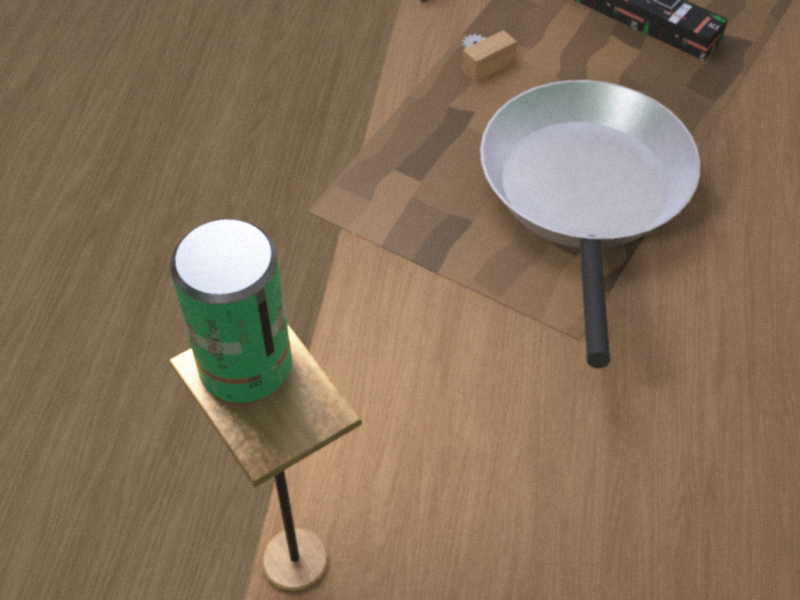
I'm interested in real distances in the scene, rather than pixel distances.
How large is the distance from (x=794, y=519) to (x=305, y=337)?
1.362 metres

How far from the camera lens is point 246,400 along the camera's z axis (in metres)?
0.767

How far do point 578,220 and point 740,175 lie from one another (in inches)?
8.07

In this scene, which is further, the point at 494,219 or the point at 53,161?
the point at 53,161

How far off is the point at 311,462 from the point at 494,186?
363 millimetres

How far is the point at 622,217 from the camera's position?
1245 millimetres

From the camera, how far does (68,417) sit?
7.101 feet

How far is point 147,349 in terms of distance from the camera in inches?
88.89

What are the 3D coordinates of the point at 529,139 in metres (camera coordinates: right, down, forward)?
(0.150, -0.186, 1.316)

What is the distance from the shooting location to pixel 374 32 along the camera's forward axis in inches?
111.32

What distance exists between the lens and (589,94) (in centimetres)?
132.0

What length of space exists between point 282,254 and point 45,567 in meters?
0.795

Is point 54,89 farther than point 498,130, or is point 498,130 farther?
point 54,89

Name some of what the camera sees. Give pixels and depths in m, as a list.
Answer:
- pan [590,175]: 1.282 m
- can [233,309]: 0.684 m

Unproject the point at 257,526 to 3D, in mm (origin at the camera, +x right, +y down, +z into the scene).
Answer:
(-255, 405, 2029)

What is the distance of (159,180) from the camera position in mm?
2530

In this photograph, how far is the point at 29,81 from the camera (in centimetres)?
272.4

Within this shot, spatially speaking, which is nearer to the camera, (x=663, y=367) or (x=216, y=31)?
(x=663, y=367)
